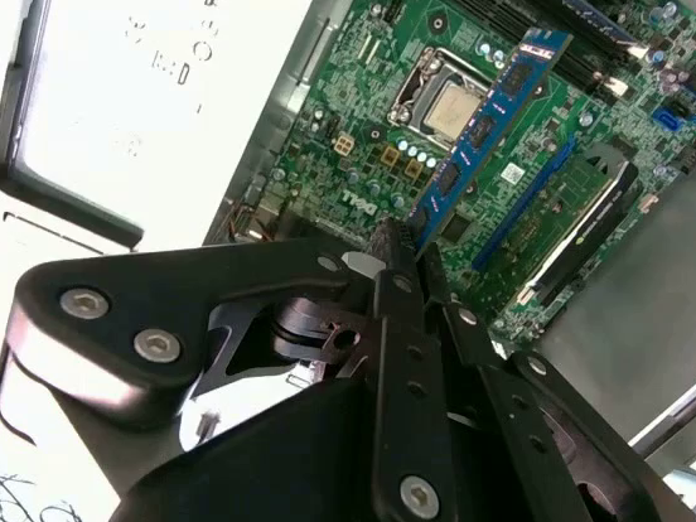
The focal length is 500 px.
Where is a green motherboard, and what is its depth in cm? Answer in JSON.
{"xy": [344, 141], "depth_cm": 32.0}
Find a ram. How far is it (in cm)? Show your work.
Location: (497, 110)
Endpoints: (421, 230), (552, 30)
Size in pixels = √((552 - 421)² + (230 - 30)²) = 239 px
Actual size ≈ 6.8 cm
Distance = focal length · actual size / size in pixels = 500 · 6.8 / 239 = 14.2 cm
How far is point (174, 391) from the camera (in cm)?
7.3
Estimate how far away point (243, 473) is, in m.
0.066
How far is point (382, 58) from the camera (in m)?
0.303
